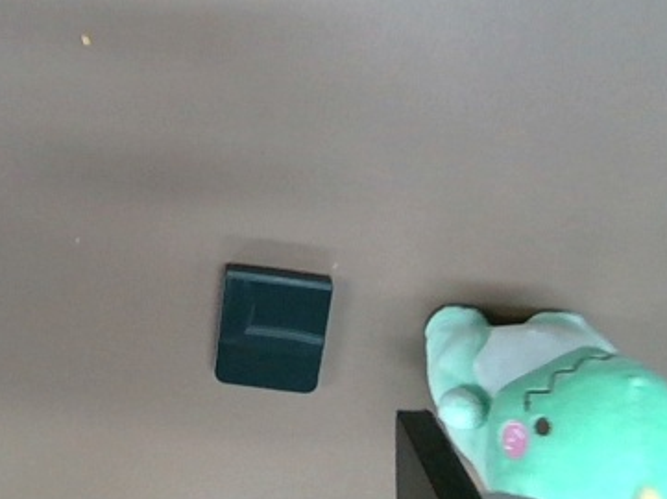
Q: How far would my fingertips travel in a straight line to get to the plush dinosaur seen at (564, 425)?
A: about 23.0cm
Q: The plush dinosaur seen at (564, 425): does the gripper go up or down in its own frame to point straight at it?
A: down
